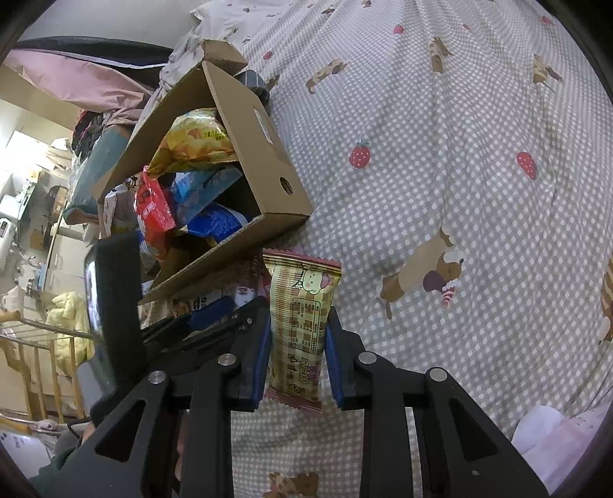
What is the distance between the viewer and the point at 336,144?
219mm

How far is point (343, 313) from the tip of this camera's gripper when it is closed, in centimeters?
6.1

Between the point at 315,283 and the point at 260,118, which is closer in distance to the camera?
the point at 315,283

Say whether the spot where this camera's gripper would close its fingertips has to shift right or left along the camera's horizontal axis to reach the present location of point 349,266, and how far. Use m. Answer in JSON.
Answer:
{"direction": "right", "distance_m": 0.040}

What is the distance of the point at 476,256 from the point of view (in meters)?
0.126

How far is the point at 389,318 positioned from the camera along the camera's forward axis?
15.7 centimetres

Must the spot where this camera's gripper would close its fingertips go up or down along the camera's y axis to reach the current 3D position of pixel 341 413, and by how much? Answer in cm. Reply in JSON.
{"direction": "down", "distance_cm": 8.8}

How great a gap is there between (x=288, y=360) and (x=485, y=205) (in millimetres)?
164

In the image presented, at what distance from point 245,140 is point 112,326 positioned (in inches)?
6.12

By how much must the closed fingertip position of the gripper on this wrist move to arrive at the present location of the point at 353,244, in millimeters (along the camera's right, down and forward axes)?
(44, -45, 56)

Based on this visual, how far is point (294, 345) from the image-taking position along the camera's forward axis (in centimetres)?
10.9

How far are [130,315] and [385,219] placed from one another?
0.183m

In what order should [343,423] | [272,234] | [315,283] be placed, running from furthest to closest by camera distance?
[272,234], [343,423], [315,283]

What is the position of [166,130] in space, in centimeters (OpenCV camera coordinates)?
(-16.0, -15.1, 22.7)

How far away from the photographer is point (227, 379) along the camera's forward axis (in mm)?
68

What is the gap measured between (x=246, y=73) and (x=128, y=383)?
0.377m

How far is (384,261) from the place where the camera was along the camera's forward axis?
0.551 feet

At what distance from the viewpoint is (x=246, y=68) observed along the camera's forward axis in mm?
381

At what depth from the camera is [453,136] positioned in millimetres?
140

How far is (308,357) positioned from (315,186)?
0.546 ft

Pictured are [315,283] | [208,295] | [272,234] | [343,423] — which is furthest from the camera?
[208,295]

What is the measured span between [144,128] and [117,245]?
0.199 meters

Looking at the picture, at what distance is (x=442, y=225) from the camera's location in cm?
14.4

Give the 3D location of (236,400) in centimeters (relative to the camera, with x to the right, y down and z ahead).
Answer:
(-1.9, 4.5, 6.1)

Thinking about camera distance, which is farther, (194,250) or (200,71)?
(194,250)

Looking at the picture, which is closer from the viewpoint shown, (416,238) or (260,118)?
(416,238)

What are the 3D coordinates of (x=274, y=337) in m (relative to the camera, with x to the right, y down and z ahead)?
(-0.011, 0.041, 0.112)
